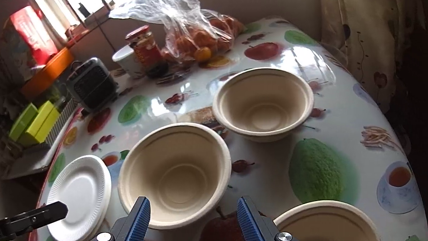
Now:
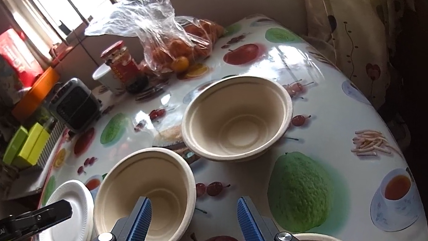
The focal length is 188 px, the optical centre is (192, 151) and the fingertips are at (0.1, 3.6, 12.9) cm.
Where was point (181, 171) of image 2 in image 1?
[214, 146]
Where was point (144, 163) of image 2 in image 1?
[174, 137]
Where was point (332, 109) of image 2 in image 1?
[344, 106]
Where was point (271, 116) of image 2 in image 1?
[292, 106]
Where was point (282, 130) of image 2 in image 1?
[303, 118]
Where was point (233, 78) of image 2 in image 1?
[260, 69]
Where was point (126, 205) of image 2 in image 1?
[150, 178]
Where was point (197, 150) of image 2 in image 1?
[230, 126]
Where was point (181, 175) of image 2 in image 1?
[213, 150]
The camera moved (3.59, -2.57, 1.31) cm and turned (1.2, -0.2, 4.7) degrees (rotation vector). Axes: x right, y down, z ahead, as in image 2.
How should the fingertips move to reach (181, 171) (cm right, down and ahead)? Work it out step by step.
Same point in image 1: (214, 146)
Lens distortion: small
Without the rotation = (214, 146) rotated by (-1.2, 0.2, -4.7) degrees = (214, 148)
Shift in x = 214 - 181 = 33 px
Pixels from centre = 214 - 192 = 22 px
Depth = (focal length * move right - pixels from centre * move ahead) / shift = (188 * 3.59 - 22 * 1.31) / 33 = (674.92 - 28.82) / 33 = 646.1 / 33 = 19.6 cm
Right of the camera = (x - centre x) * depth / focal length = (181 - 192) * 19.6 / 188 = -1.1 cm
Down from the camera = (y - centre y) * depth / focal length = (171 - 151) * 19.6 / 188 = 2.1 cm
Offset = (right, down, depth) - fingertips = (-1.1, 2.1, 19.6) - (0.1, 3.6, 12.9) = (-1.2, -1.5, 6.7) cm
Would closing now pinch that exact spot? no
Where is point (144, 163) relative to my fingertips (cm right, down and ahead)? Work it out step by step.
Same point in image 1: (174, 137)
Lens distortion: small
Without the rotation = (174, 137) rotated by (-1.2, 0.2, -4.7) degrees = (174, 142)
Shift in x = 174 - 144 = 30 px
Pixels from centre = 174 - 192 = -18 px
Depth = (focal length * move right - pixels from centre * move ahead) / shift = (188 * 3.59 - (-18) * 1.31) / 30 = (674.92 - (-23.58)) / 30 = 698.5 / 30 = 23.3 cm
Right of the camera: about -6.1 cm
Down from the camera: about 1.5 cm
Offset = (right, down, depth) - fingertips = (-6.1, 1.5, 23.3) - (0.1, 3.6, 12.9) = (-6.2, -2.1, 10.4) cm
Would closing now pinch that exact spot? no
